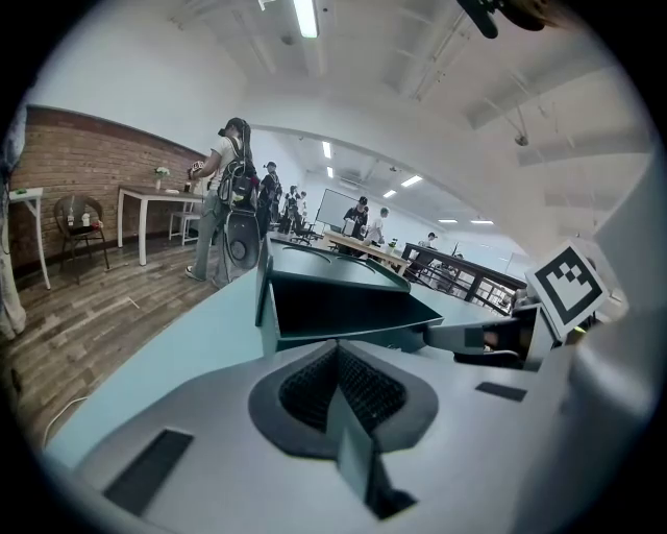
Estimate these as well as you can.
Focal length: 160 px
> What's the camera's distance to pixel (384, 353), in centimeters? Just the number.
8.2
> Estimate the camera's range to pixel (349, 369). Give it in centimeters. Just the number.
8.5
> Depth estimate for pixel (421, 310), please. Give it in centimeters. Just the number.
23.4
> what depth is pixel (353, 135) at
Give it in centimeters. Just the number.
197.2
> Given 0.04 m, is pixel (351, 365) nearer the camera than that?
no
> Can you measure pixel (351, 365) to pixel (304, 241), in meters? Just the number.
4.639
